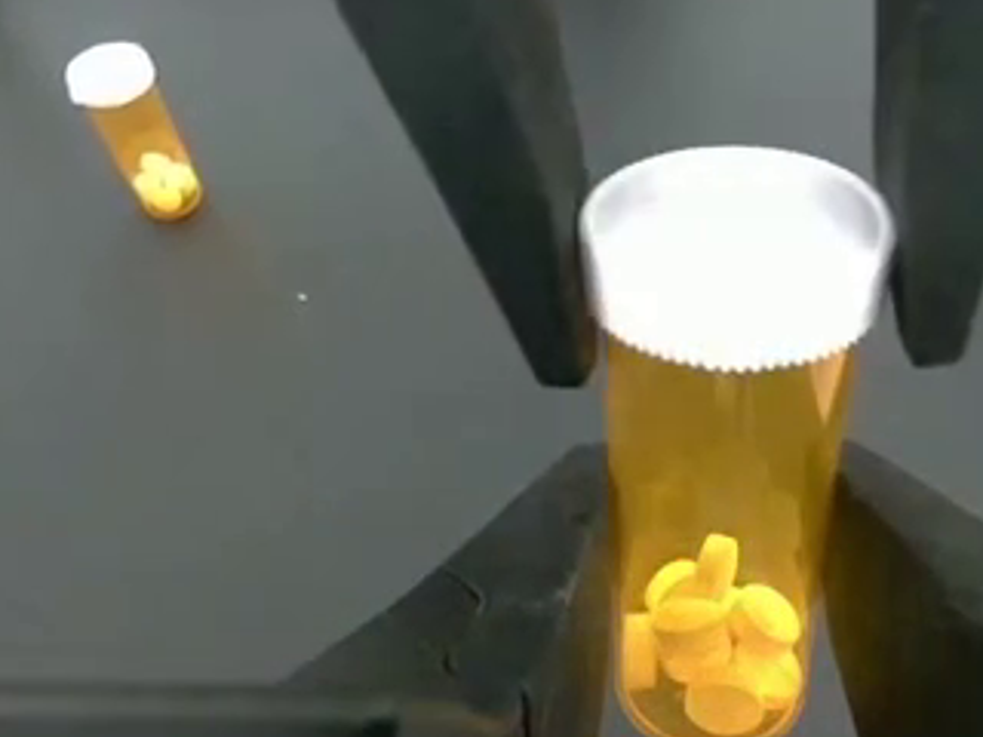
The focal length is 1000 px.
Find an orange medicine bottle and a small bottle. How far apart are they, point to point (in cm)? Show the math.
Orange medicine bottle: at (729, 557), depth ≈ 9.6 cm
Small bottle: at (133, 130), depth ≈ 33.8 cm
Gap in the image plane ≈ 19.5 cm
Depth gap = 33.8 − 9.6 = 24.2 cm
Total distance = √(gap in the image plane² + depth gap²) = √(19.5² + 24.2²) = 31.1 cm
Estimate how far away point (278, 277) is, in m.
0.349
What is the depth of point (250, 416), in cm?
31.3
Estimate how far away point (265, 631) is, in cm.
27.0
